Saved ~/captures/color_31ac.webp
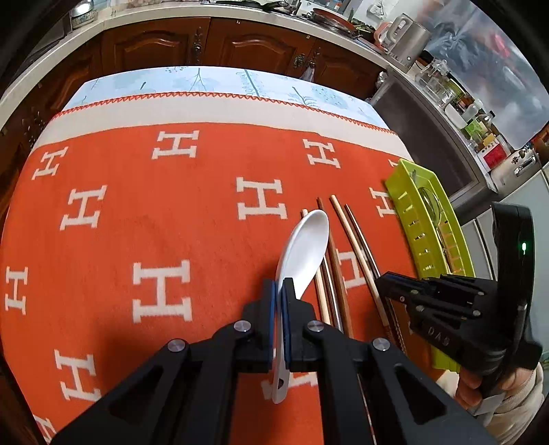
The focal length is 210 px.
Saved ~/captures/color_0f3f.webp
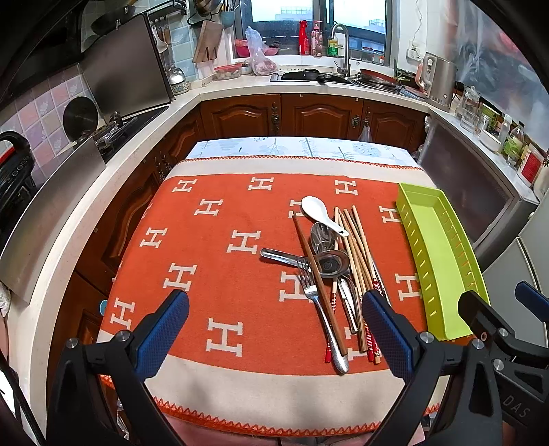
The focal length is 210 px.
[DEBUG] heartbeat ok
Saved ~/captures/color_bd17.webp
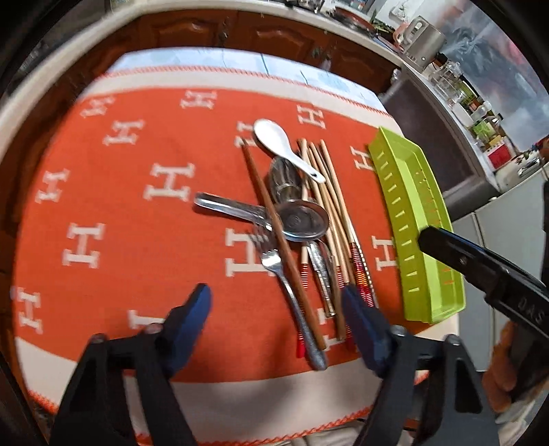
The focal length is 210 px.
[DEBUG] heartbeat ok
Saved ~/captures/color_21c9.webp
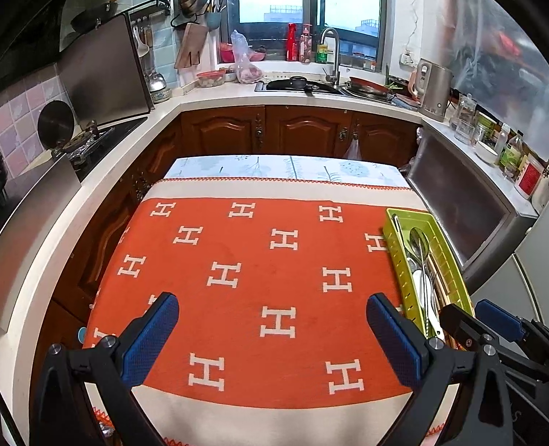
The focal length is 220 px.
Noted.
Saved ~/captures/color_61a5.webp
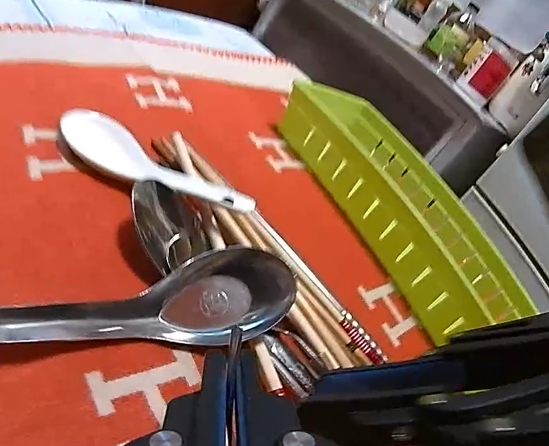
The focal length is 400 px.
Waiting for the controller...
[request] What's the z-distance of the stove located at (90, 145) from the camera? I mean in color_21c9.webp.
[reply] About 0.483 m.
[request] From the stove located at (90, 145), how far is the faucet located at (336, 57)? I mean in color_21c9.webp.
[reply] Straight line: 1.329 m.
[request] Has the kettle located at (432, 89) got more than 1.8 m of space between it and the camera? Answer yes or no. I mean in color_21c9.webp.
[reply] no
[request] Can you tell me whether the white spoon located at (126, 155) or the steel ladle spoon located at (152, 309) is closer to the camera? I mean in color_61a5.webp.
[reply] The steel ladle spoon is closer.
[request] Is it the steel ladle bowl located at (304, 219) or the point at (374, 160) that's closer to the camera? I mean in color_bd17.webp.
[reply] The closer one is the steel ladle bowl located at (304, 219).
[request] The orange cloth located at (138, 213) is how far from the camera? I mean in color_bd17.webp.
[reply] It's about 0.176 m away.
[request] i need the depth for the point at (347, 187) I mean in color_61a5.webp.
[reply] 0.306 m, roughly.
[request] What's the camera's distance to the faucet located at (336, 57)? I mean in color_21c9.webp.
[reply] It's about 1.032 m away.
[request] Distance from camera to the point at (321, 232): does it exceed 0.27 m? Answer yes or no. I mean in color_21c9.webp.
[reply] yes
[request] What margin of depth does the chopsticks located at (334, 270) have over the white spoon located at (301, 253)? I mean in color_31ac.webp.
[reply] by 0.048 m
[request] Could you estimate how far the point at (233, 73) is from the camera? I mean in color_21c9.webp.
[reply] The point at (233, 73) sits about 1.055 m away.
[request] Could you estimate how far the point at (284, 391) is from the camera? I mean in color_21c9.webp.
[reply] Looks like 0.214 m.
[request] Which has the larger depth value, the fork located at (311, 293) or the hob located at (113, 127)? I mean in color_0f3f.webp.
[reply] It would be the hob.
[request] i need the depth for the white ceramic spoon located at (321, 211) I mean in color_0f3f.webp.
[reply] The camera is 0.361 m from the white ceramic spoon located at (321, 211).
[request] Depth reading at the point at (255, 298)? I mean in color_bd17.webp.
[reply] I'd say 0.183 m.
